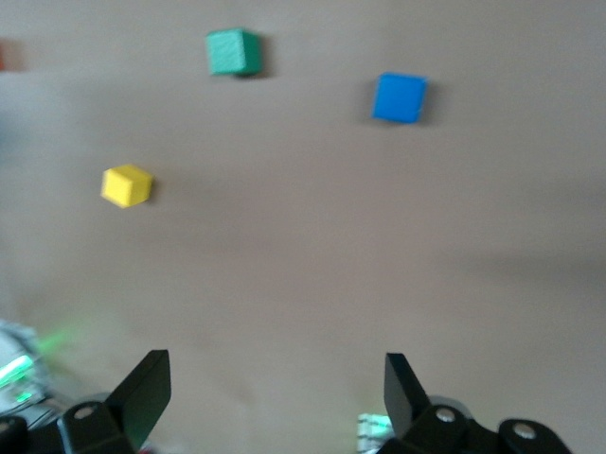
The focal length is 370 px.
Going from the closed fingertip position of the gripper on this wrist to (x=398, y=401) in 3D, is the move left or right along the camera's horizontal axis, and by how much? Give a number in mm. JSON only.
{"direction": "right", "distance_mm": 43}

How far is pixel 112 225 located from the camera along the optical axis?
0.682m

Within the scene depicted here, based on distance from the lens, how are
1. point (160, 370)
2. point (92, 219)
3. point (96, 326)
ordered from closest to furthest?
point (160, 370) < point (92, 219) < point (96, 326)

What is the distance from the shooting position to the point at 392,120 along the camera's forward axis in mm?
423

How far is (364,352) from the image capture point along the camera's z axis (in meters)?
0.596

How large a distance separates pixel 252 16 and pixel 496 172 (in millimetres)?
370

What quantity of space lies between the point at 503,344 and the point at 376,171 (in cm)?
30.5

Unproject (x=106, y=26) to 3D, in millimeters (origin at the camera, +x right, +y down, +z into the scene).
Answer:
(-301, -305, 548)

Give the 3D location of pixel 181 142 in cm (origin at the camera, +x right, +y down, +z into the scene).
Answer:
(-19.5, -13.6, 57.4)

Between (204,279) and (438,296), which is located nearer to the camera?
(438,296)

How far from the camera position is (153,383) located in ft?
0.439

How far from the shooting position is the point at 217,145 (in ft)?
1.825

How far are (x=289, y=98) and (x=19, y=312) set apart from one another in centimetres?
86.0

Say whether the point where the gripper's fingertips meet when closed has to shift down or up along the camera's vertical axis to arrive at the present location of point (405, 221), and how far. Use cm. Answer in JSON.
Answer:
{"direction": "up", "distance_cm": 6.9}

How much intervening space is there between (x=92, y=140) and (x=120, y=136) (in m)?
0.065

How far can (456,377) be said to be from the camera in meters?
0.558

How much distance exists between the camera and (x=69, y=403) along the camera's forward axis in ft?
3.098

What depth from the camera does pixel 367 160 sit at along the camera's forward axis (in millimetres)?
491

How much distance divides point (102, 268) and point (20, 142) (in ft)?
0.918

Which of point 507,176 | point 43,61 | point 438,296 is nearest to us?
point 507,176

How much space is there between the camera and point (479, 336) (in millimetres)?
523

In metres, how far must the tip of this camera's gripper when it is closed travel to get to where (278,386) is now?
0.571

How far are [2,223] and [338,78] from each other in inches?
31.02

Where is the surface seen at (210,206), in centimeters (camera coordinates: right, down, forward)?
(-15.4, -3.6, 59.7)

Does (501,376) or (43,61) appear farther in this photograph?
(43,61)

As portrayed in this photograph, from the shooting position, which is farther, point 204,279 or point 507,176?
point 204,279

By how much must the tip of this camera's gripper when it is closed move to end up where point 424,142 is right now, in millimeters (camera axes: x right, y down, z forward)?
(161, -168, 297)
